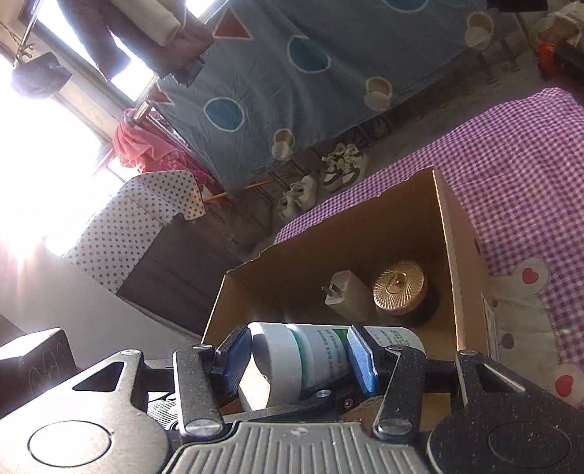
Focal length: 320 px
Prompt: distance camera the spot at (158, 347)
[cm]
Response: Close to 100.7 cm.

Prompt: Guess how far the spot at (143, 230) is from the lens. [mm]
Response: The depth is 1167 mm.

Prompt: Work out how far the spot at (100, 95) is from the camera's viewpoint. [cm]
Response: Around 175.6 cm.

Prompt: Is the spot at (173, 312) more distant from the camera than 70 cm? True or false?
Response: True

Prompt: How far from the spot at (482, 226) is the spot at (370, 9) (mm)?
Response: It comes to 1193 mm.

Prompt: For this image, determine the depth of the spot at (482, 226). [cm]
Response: 31.8 cm or so.

